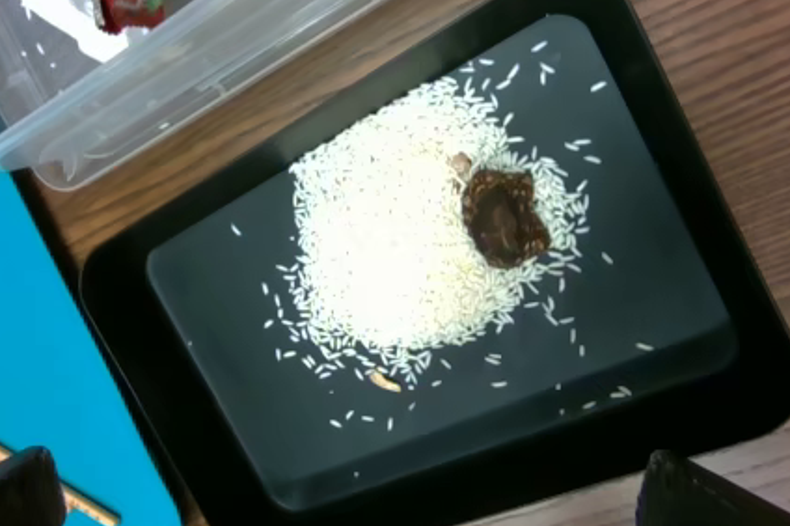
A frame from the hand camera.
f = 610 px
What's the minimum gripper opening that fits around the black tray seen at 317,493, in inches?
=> 10.9 in.
